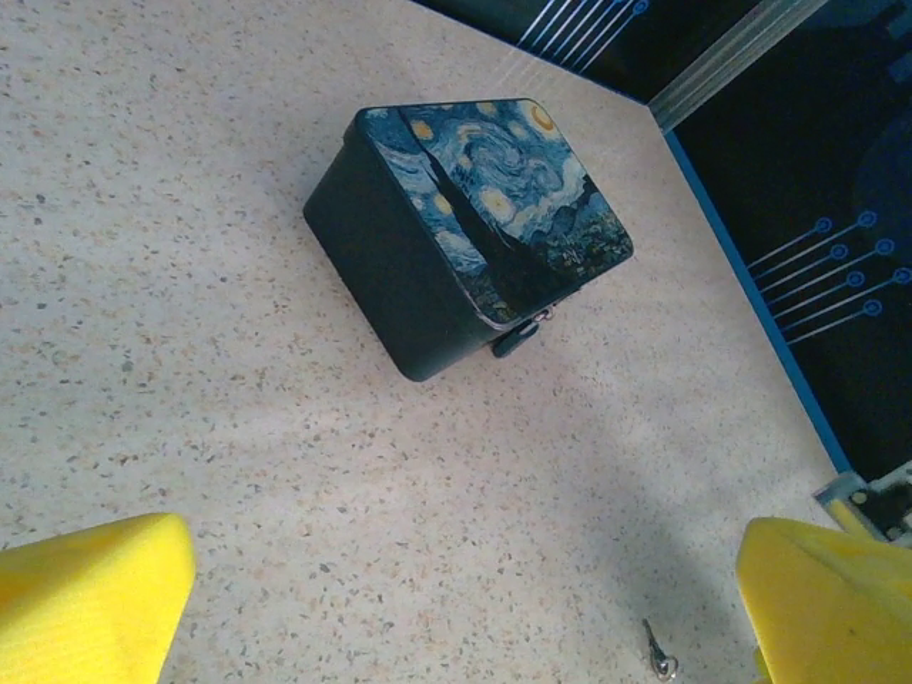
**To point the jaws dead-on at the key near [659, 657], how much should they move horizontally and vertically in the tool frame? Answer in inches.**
right: 4.6 in; down: 9.4 in

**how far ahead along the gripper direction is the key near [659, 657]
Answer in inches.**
5.4 in

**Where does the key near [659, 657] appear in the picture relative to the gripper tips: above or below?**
below

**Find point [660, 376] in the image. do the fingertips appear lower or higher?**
lower

